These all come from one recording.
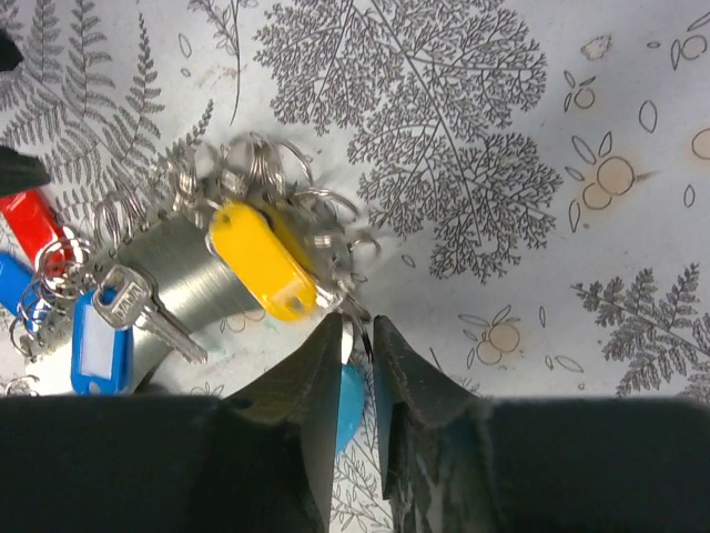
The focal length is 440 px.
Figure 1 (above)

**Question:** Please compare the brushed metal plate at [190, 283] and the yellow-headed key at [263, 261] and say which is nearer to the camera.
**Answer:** yellow-headed key

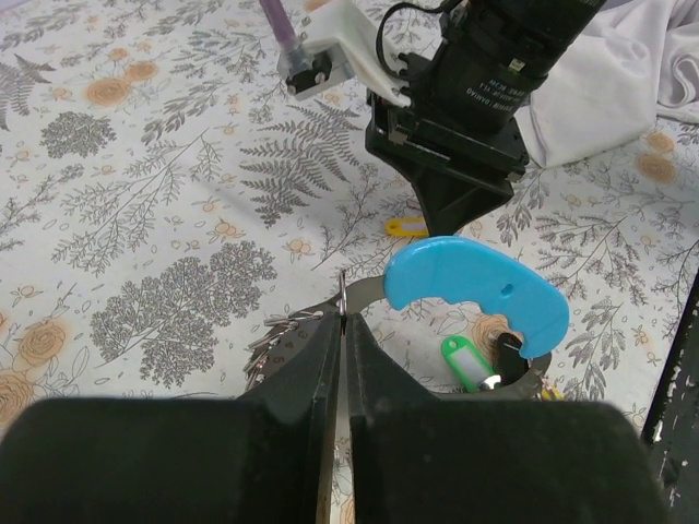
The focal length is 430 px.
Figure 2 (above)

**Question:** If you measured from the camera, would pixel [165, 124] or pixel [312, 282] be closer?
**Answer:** pixel [312, 282]

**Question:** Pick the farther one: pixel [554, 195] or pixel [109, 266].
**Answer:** pixel [554, 195]

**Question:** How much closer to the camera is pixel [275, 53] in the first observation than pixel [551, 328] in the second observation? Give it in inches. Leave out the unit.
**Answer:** 2.0

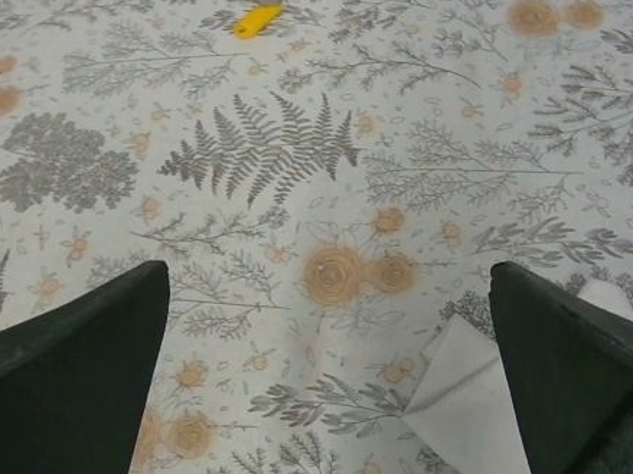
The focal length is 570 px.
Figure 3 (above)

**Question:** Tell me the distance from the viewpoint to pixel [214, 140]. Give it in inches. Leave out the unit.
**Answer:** 17.5

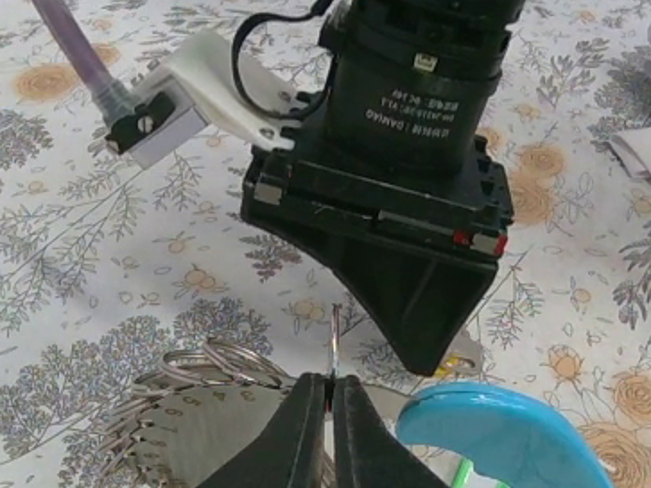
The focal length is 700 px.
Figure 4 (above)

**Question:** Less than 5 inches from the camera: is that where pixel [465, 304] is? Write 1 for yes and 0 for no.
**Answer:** 0

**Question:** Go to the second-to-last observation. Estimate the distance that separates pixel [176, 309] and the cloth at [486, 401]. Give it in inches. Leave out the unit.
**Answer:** 8.5

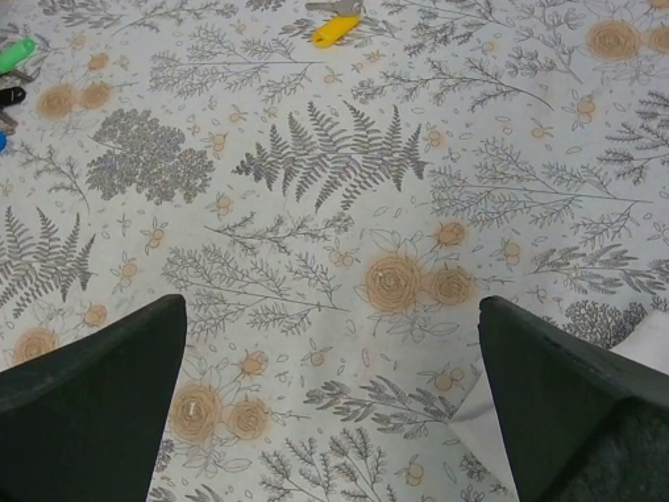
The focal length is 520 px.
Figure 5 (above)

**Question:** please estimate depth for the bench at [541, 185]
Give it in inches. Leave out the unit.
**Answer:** 14.9

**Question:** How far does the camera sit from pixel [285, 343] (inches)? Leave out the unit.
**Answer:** 14.8

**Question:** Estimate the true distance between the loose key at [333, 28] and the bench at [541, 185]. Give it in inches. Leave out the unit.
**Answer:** 8.8

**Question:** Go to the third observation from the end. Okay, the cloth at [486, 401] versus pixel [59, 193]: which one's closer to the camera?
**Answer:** cloth at [486, 401]

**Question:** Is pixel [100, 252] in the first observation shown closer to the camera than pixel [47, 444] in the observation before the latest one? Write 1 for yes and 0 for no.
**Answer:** 1

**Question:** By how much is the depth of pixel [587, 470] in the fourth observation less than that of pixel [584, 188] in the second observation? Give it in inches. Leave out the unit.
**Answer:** 8.5

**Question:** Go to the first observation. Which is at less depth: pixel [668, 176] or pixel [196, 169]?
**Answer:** pixel [668, 176]

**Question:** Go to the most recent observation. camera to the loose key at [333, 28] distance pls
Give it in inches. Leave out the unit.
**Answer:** 17.7

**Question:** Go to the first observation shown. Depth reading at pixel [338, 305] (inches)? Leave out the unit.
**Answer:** 6.1

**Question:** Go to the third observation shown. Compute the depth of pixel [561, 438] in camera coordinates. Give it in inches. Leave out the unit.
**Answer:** 4.1

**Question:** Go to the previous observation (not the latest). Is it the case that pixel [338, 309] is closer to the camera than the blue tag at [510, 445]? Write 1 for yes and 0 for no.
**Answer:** 0

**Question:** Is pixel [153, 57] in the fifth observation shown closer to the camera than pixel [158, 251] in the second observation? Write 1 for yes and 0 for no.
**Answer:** 0

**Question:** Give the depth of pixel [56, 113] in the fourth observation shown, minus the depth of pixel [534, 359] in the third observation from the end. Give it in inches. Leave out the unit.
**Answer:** 13.0

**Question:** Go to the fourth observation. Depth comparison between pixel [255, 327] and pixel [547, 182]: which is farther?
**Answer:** pixel [547, 182]

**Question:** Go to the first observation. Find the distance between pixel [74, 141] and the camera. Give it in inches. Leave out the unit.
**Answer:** 7.0

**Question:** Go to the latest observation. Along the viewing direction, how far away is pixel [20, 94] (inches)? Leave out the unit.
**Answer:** 19.3

